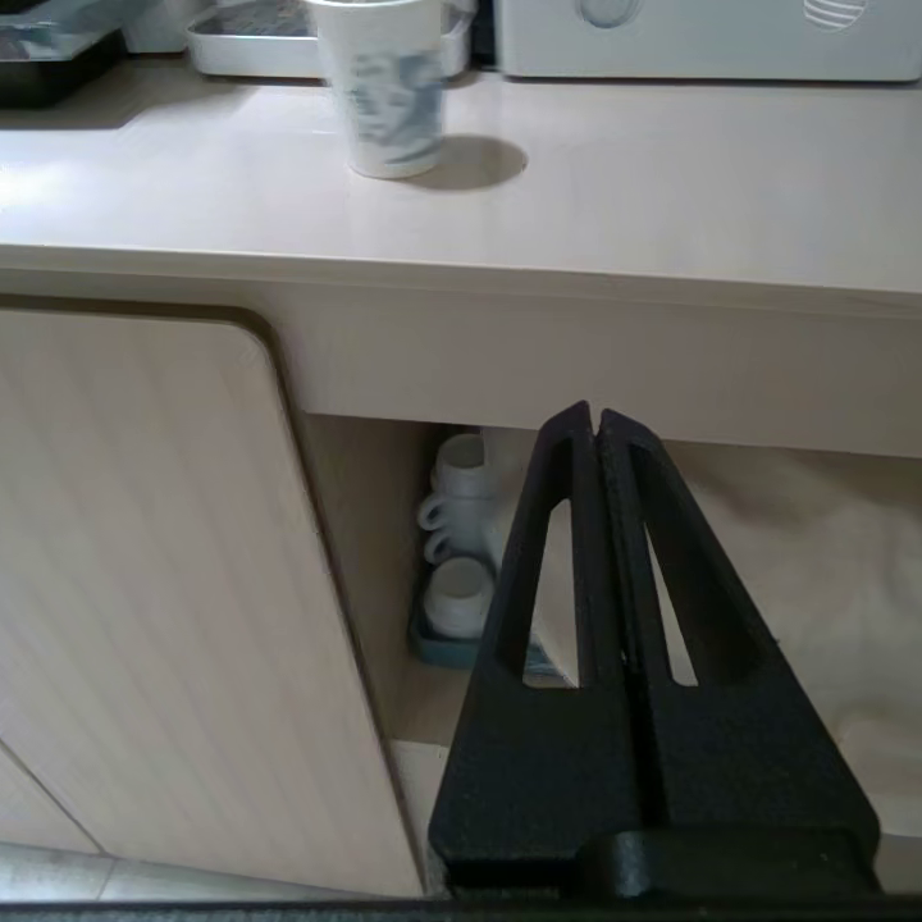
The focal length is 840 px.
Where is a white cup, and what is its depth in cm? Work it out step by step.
Position in the image: (395, 110)
Opposite edges: (332, 88), (443, 88)
Apparent span = 443 − 332 = 111 px
Physical span ≈ 5.7 cm
Depth = focal length × physical span / apparent span = 840 × 5.7 / 111 = 43.1 cm
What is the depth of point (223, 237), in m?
0.414
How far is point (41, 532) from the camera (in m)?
0.568
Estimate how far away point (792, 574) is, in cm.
67.4
